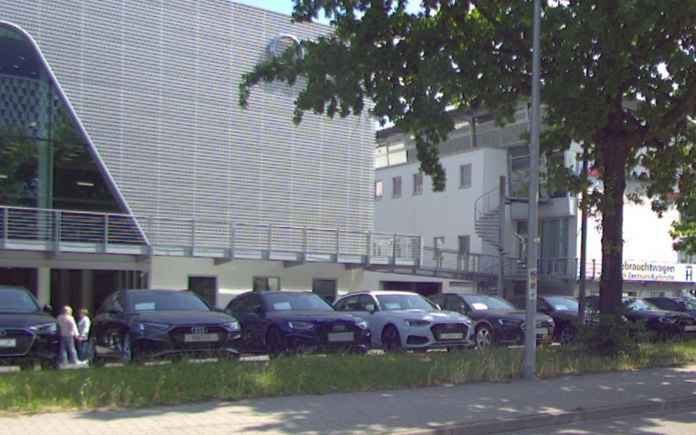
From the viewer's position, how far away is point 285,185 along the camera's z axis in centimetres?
3112

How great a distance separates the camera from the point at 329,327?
553 inches

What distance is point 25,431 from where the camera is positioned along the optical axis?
749 centimetres

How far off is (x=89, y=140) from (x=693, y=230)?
2132 centimetres

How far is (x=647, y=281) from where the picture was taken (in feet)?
134

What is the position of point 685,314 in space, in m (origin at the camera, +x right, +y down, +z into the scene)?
(8.96, 2.45, 19.03)

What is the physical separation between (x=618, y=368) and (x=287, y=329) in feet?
19.3

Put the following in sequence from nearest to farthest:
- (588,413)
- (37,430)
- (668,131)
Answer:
(37,430)
(588,413)
(668,131)

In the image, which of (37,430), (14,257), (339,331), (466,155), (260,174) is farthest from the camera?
(466,155)

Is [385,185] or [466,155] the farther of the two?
[385,185]

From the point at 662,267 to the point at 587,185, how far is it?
28.6 meters

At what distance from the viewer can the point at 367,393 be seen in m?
9.76

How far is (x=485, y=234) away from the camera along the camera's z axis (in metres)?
41.6

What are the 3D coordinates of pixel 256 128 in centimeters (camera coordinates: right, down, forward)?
(-335, -321, 3065)

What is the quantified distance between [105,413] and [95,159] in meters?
21.0

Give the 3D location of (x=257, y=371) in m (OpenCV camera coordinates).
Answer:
(-1.18, 1.98, 10.41)

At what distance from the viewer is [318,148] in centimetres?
3185

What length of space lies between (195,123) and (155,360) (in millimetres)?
19730

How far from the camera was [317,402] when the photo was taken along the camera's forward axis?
9.07 m

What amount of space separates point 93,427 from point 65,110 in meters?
22.1

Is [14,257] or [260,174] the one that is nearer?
[14,257]

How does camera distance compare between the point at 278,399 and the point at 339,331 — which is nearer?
the point at 278,399

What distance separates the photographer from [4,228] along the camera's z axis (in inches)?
988
